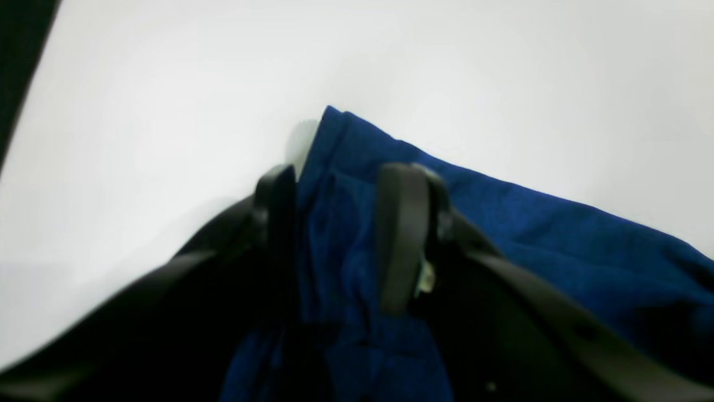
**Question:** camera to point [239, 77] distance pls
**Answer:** About 15.2 cm.

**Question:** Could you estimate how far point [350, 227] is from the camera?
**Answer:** 14.0 cm, roughly.

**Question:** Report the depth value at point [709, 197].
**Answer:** About 23.6 cm.

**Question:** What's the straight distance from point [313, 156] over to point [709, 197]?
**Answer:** Somewhere around 26.9 cm.

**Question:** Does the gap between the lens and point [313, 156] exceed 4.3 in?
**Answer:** yes

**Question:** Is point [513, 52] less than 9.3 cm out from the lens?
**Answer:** no

